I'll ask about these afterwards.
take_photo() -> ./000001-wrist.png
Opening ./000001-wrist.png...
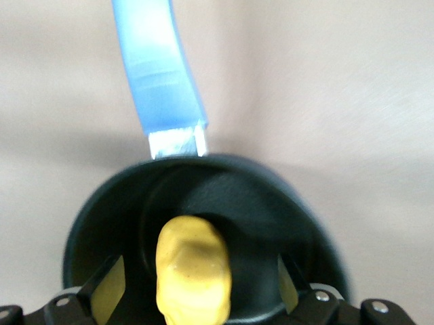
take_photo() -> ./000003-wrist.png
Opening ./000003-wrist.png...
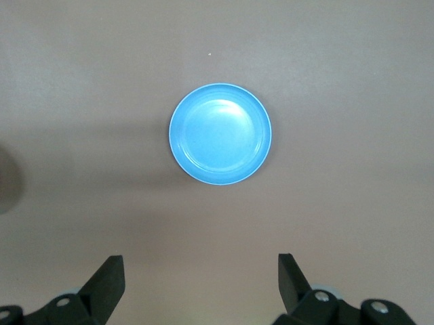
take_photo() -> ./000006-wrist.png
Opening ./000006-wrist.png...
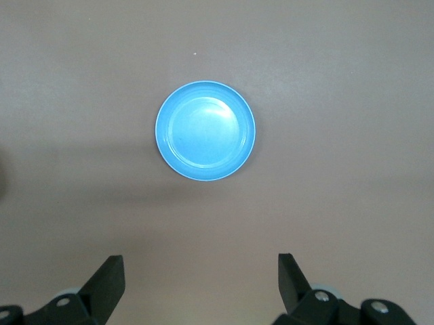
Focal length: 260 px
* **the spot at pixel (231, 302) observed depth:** 61.0 cm
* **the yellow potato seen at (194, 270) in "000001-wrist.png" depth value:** 17.7 cm
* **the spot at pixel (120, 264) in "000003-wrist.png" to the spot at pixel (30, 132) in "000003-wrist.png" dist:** 52.5 cm
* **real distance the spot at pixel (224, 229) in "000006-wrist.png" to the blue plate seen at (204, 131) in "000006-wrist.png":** 21.9 cm
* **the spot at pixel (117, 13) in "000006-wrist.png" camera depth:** 49.3 cm
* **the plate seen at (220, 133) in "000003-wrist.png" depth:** 51.7 cm
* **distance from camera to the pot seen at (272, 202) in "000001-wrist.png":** 21.2 cm
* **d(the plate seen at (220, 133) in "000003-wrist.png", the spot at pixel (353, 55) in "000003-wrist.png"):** 28.7 cm
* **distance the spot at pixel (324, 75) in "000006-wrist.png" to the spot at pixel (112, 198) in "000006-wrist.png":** 50.5 cm
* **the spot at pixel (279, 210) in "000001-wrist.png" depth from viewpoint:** 21.1 cm
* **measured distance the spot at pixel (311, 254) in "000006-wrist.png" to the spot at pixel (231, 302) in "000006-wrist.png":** 21.8 cm
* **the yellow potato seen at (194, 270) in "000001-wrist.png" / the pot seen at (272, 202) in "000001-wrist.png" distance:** 8.0 cm
